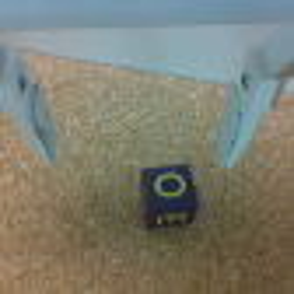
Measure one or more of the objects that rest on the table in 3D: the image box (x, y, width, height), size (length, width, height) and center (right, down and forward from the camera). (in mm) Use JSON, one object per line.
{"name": "dark purple letter cube", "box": [144, 164, 56, 64], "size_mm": [37, 36, 35], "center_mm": [15, 38, 272]}

